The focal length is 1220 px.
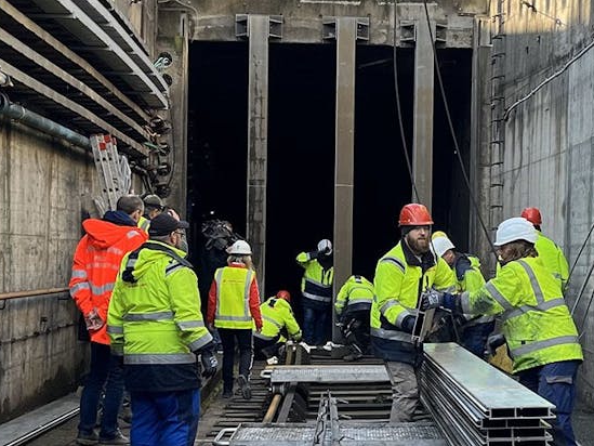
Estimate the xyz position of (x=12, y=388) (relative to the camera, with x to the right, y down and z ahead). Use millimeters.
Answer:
(-2657, 1546, 11750)

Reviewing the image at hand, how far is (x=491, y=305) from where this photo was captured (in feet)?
27.5

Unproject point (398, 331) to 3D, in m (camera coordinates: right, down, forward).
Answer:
(0.78, 0.82, 9.24)

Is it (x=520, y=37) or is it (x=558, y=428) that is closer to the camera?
(x=558, y=428)

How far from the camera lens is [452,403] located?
809 cm

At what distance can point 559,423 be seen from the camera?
8.31 metres

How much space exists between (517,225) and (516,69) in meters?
11.1

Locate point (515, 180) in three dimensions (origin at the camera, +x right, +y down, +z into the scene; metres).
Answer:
(3.48, -0.68, 19.21)

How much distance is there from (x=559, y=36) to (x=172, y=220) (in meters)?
8.71

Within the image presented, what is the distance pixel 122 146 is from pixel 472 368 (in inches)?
358

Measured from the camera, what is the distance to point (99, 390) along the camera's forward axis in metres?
10.6

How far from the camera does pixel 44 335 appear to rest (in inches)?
514

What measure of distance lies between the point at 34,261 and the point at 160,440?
447cm

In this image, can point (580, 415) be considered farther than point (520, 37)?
No

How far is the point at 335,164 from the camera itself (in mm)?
21805

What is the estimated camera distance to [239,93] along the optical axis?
1119 inches

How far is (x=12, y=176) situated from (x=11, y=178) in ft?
0.13

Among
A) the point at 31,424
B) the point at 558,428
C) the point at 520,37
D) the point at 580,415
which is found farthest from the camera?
the point at 520,37

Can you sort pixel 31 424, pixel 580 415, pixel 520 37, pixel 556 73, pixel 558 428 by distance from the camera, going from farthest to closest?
pixel 520 37 → pixel 556 73 → pixel 580 415 → pixel 31 424 → pixel 558 428

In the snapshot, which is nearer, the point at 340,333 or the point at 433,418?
the point at 433,418

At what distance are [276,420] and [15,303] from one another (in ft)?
8.95

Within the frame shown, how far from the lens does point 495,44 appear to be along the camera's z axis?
21.3 metres

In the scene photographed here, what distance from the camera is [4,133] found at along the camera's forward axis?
11.6 m
